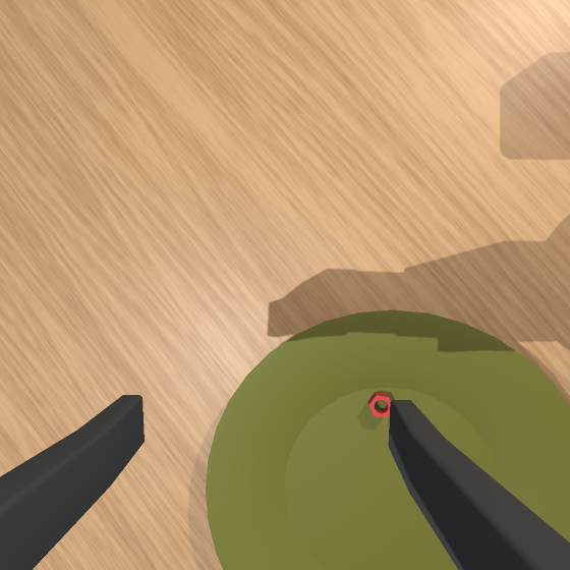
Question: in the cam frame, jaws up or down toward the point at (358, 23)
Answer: up

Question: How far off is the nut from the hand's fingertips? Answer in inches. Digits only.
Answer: 4.7

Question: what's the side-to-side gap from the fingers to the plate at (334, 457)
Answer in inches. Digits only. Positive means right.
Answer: +1.4

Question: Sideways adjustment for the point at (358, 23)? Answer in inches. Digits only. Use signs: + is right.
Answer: +2.0

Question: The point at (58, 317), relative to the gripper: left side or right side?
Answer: left

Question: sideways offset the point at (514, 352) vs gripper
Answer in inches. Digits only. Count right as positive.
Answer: +5.3

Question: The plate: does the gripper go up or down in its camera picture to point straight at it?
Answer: down

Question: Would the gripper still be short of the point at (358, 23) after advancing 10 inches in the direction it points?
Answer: No.

